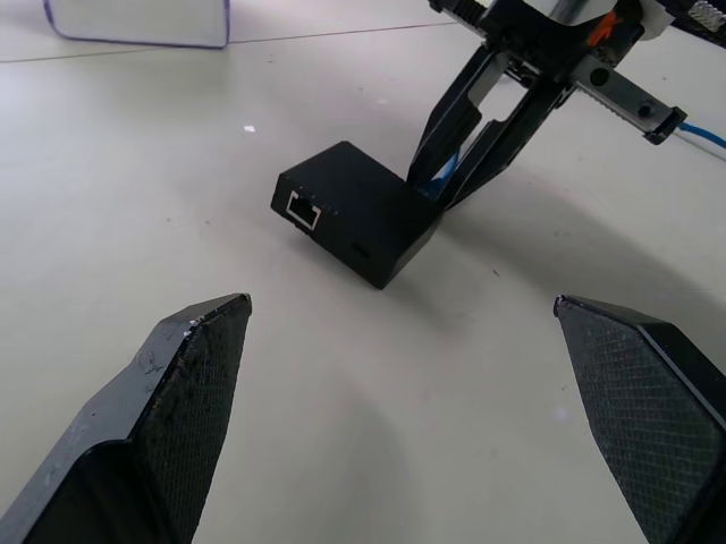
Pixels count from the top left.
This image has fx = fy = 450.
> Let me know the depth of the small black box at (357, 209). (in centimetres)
about 17.0 cm
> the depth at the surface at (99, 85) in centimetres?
about 23.2 cm
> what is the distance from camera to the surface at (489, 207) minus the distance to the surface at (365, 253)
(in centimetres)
about 5.8 cm
